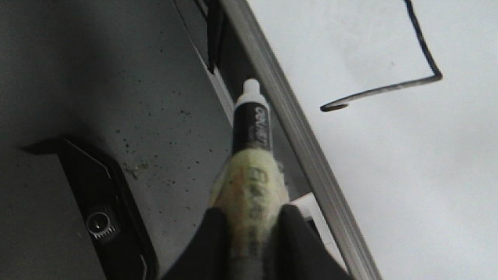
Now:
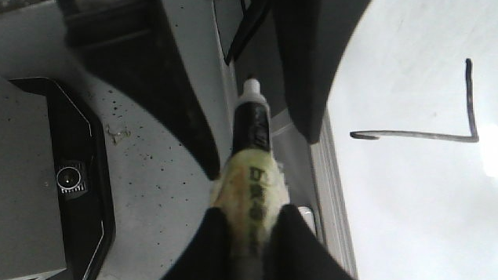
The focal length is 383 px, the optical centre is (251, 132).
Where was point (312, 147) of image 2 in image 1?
[288, 131]
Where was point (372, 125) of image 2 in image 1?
[338, 94]
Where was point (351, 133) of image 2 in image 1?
[321, 108]
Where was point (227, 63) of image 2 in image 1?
[212, 72]
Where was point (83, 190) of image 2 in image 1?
[116, 231]
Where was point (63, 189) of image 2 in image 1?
[96, 235]
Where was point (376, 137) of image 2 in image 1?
[345, 104]
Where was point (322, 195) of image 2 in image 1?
[311, 176]
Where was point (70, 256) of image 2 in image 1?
out of view
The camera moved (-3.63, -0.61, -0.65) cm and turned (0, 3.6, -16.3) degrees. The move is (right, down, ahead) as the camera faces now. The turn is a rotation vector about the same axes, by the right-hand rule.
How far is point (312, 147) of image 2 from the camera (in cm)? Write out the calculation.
Same point in image 1: (288, 131)
Lens distortion: small
With the camera's turn undone = (288, 131) rotated by (0, -3.6, 16.3) degrees = (263, 138)
Disparity in x = 263 − 312 = -49 px
Pixels from centre = 263 − 251 = 12 px
Depth = (focal length × move right − pixels from centre × move ahead) ÷ disparity = (383 × (-3.63) − 12 × (-0.65)) ÷ (-49) = (-1390.29 − (-7.8)) ÷ (-49) = -1382.49 ÷ (-49) = 28.2 cm
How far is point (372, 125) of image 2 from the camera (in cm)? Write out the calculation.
Same point in image 1: (338, 94)
Lens distortion: small
With the camera's turn undone = (338, 94) rotated by (0, -3.6, 16.3) degrees = (320, 117)
Disparity in x = 320 − 372 = -52 px
Pixels from centre = 320 − 251 = 69 px
Depth = (focal length × move right − pixels from centre × move ahead) ÷ disparity = (383 × (-3.63) − 69 × (-0.65)) ÷ (-52) = (-1390.29 − (-44.85)) ÷ (-52) = -1345.44 ÷ (-52) = 25.9 cm
